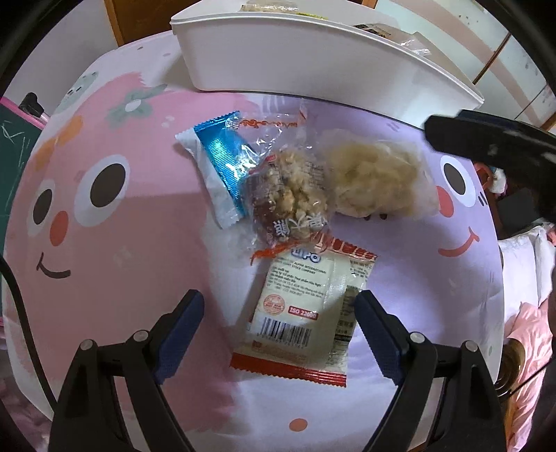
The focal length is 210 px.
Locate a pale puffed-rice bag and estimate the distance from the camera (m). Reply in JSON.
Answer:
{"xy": [375, 180], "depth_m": 0.115}

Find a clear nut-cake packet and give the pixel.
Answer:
(292, 198)

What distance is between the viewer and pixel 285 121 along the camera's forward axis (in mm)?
121

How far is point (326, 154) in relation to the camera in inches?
5.18

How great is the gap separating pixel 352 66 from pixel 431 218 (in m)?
0.148

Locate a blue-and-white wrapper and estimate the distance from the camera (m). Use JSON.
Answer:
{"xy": [219, 167], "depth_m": 0.120}

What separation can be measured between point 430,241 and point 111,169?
27.9 cm

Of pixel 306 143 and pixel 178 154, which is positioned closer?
pixel 306 143

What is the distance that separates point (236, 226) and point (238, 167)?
37 mm

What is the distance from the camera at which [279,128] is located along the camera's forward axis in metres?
0.121

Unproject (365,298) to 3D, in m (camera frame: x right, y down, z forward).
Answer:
(0.046, 0.032, 0.100)

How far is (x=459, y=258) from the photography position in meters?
0.145

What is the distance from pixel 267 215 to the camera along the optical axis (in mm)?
109

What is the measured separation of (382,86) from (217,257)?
0.657 ft

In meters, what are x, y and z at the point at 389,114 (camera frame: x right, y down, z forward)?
(0.118, -0.127, 0.175)

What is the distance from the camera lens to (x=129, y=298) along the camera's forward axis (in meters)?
0.113

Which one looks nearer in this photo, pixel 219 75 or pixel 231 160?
pixel 231 160

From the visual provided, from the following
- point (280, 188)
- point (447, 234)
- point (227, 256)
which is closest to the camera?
point (280, 188)

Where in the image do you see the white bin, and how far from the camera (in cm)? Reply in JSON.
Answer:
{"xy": [312, 62], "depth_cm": 13.1}

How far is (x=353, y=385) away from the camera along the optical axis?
111mm

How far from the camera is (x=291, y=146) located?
0.116 meters
